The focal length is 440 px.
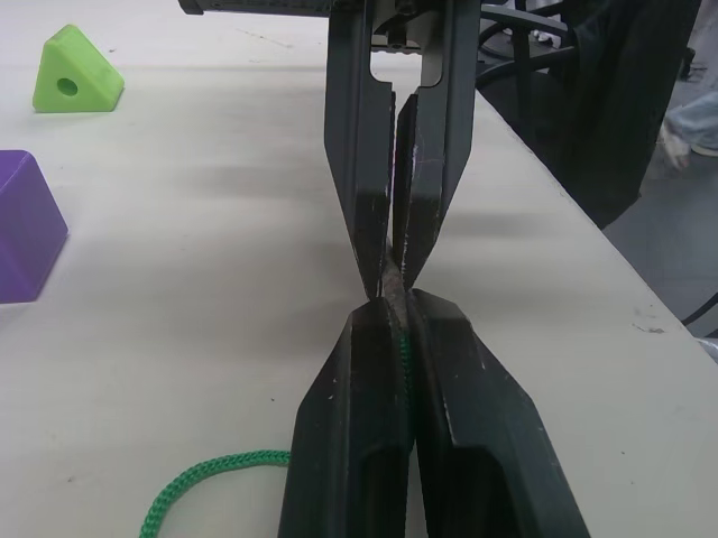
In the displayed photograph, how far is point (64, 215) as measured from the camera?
14.5 cm

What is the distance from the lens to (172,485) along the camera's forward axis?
82mm

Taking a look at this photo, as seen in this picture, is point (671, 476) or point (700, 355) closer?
point (671, 476)

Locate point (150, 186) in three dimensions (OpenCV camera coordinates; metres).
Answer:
(-0.076, -0.030, 0.161)

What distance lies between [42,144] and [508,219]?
0.621 ft

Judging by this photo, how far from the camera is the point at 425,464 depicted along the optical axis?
0.221 ft

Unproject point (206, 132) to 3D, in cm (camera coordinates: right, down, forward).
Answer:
(-6.7, -6.0, 19.5)

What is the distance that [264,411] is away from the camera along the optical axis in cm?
9.6

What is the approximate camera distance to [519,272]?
13.7 cm

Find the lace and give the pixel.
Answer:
(404, 353)

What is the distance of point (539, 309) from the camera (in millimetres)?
125

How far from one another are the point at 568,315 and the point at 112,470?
11.7 cm

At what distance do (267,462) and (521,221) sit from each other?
0.118 metres

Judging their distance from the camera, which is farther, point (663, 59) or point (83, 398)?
point (663, 59)

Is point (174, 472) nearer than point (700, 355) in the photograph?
Yes

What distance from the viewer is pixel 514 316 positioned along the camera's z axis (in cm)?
12.2

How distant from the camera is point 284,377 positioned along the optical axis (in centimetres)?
10.2

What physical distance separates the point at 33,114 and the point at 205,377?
0.178 metres
